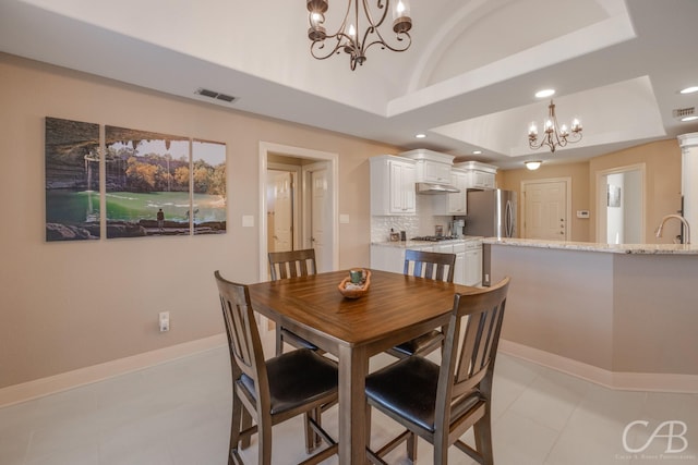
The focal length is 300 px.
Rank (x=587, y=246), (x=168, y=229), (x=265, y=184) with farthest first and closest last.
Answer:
(x=265, y=184)
(x=168, y=229)
(x=587, y=246)

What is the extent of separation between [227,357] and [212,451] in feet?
3.88

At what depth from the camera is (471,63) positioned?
346 cm

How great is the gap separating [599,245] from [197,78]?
344 centimetres

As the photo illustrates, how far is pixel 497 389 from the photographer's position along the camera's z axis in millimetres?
2256

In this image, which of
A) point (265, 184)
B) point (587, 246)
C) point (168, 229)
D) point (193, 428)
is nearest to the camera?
point (193, 428)

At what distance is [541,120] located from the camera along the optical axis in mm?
5254

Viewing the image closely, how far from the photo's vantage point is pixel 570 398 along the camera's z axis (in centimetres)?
213

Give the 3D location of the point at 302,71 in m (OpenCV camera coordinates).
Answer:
(-0.41, -1.43, 2.68)

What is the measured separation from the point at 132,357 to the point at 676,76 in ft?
16.7

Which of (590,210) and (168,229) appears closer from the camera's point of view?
(168,229)

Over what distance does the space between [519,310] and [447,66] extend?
2682 mm

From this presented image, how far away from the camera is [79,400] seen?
7.13ft

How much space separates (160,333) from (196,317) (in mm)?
317

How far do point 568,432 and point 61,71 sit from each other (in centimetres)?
424

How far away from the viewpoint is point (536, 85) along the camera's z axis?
2.60m

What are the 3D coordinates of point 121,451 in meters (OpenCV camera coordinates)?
(-1.28, 1.23, 1.70)

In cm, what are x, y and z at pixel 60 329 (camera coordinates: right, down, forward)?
(-220, 74, 230)

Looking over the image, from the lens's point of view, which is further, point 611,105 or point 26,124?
point 611,105

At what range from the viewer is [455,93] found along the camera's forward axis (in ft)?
9.16

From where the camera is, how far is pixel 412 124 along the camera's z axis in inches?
146

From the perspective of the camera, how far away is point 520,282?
2811 millimetres
